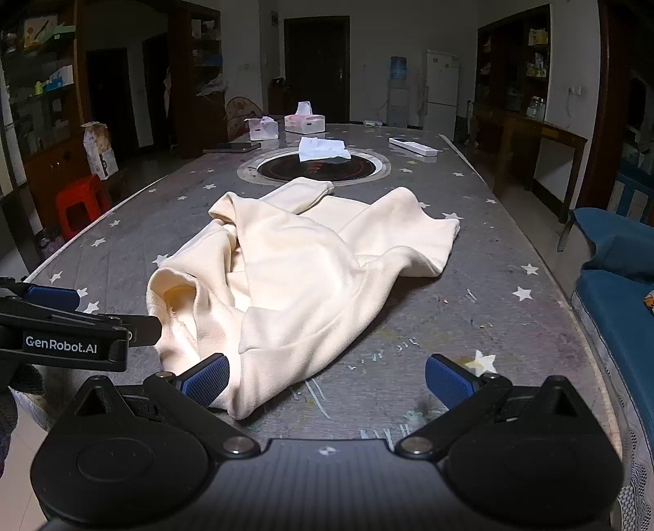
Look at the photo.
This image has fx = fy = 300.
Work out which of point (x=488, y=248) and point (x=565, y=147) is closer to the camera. point (x=488, y=248)
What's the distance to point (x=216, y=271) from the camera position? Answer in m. 0.24
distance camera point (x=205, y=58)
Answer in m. 3.00
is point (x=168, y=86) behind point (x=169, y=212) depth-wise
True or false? true
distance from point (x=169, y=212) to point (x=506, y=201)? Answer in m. 2.67
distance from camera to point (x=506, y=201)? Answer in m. 2.27
